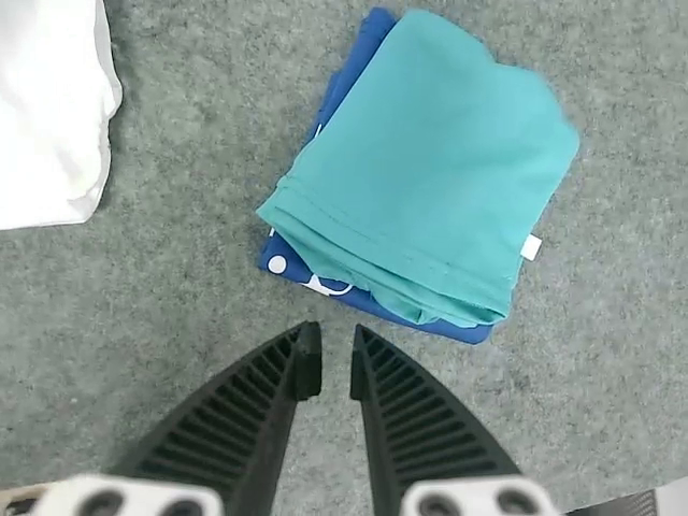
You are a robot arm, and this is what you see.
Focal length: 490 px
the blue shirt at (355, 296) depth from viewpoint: 29 centimeters
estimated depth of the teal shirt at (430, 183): 27 centimeters
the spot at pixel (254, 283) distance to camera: 29 centimeters
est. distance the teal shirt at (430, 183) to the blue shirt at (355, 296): 8 centimeters
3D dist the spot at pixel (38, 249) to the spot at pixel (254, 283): 11 centimeters
